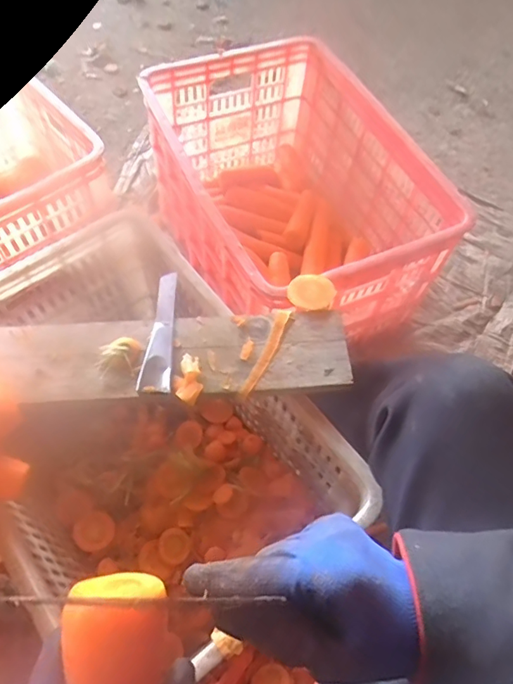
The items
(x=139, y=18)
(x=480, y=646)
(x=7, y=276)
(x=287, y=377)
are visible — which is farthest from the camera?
(x=139, y=18)

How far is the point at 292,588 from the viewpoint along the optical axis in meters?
0.255

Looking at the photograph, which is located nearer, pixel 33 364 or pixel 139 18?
pixel 33 364

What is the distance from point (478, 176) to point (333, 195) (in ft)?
1.366

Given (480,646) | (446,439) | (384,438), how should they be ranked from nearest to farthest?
1. (480,646)
2. (446,439)
3. (384,438)

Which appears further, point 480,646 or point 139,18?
point 139,18

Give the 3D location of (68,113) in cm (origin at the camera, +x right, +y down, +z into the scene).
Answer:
(-29.7, -36.0, 79.6)

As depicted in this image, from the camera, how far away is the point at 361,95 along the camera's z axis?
2.760ft

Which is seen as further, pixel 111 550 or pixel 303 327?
pixel 111 550

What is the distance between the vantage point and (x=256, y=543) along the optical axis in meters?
0.730

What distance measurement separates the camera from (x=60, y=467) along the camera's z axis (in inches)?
31.54

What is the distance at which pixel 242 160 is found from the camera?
1.080m

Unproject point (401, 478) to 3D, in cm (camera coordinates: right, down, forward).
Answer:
(12.8, 12.1, 44.8)

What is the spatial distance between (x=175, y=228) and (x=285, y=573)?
2.631ft

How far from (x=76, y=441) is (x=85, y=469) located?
0.049 meters

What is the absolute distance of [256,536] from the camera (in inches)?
28.85

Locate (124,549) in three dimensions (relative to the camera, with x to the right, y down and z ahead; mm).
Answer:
(-198, 311, 759)

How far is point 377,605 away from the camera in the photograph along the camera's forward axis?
25.9 cm

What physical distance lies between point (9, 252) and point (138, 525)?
1.536 feet

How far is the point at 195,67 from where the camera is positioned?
2.835 ft

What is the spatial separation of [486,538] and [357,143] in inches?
29.02

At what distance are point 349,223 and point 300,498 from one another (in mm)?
550

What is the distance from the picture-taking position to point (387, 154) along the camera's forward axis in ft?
2.726
